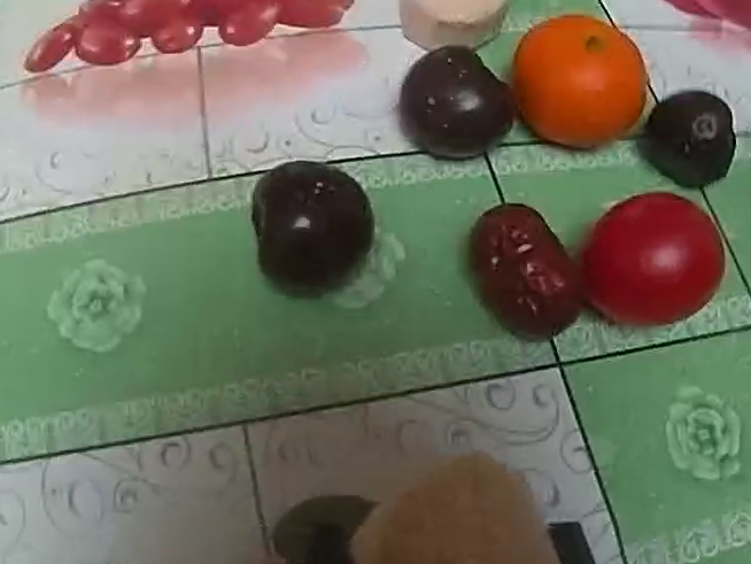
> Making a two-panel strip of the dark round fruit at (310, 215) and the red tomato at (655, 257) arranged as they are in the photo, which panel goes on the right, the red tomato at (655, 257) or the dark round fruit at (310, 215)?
the red tomato
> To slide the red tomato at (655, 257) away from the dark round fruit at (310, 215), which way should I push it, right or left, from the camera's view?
right
